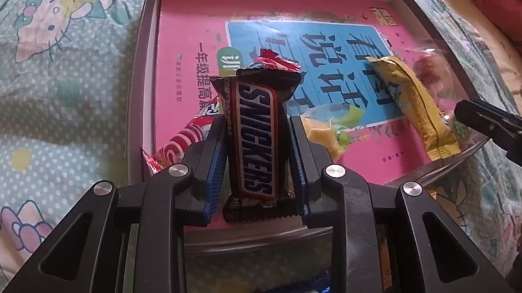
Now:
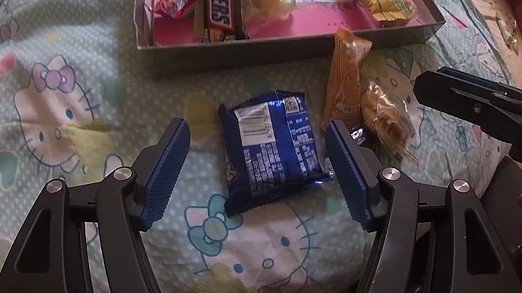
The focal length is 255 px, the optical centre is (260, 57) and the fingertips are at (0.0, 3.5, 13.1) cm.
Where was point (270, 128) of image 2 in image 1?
out of view
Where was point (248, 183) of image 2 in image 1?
out of view
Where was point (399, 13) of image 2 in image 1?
[454, 145]
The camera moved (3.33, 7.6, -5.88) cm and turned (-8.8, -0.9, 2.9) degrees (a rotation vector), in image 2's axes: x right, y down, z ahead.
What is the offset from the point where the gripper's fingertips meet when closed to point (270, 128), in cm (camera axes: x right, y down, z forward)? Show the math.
In image 1: out of view, so can't triangulate
Depth by eye ≈ 15.3 cm
Right of the camera ≈ 0.7 cm
Down from the camera ≈ 4.4 cm
From the fingertips = (right, down, depth) − fingertips = (0.7, 4.4, 15.3) − (0.0, 3.5, 13.1) = (0.7, 0.9, 2.2) cm
Would the fingertips close on that exact spot? no
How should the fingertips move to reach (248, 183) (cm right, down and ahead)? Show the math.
In image 1: out of view, so can't triangulate
Depth by eye ≈ 13.3 cm
Right of the camera ≈ -0.6 cm
Down from the camera ≈ 7.2 cm
From the fingertips = (right, down, depth) − fingertips = (-0.6, 7.2, 13.3) − (0.0, 3.5, 13.1) = (-0.6, 3.7, 0.2) cm
Would the fingertips close on that exact spot? no
